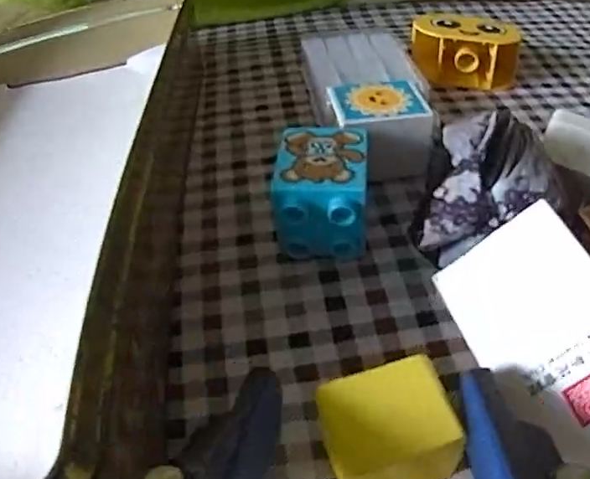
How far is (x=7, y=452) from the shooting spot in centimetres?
12.9

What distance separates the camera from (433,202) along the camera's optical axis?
0.525 ft

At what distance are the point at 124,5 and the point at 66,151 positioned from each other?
4.05 inches

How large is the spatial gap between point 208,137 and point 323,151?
0.290 ft

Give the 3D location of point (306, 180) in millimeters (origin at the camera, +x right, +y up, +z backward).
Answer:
(4, 19, -166)

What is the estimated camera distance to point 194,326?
0.17 metres

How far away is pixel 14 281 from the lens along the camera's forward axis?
0.18m

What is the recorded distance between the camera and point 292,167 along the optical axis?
17.1 centimetres

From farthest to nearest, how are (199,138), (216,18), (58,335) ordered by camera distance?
(216,18)
(199,138)
(58,335)

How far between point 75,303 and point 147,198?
5.0 centimetres

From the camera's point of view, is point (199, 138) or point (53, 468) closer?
point (53, 468)

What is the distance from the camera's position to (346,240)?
171mm

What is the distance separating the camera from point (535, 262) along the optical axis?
12.3cm

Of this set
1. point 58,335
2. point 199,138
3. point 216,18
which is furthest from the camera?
point 216,18

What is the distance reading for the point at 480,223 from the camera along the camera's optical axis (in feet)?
0.50

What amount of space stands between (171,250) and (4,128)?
0.17 m

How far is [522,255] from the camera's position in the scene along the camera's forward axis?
0.415ft

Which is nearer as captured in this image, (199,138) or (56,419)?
(56,419)

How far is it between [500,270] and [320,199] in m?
0.06

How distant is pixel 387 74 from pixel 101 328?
0.615ft

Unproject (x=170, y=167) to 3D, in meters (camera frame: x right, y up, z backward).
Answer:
(-0.048, 0.027, -0.191)

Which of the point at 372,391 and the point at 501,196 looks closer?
the point at 372,391

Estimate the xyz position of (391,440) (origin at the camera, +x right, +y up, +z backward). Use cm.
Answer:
(2.0, -4.3, -10.2)
